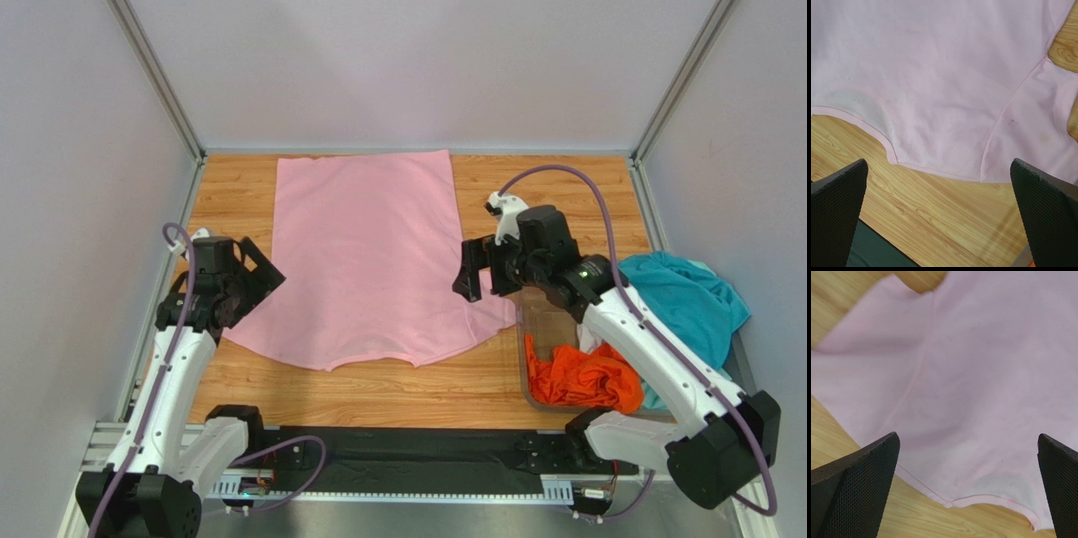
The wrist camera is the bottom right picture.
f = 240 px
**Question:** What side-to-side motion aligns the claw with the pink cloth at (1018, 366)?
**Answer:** Right by 6.5 centimeters

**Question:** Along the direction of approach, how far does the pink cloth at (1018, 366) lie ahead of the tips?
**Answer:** 16.7 centimeters

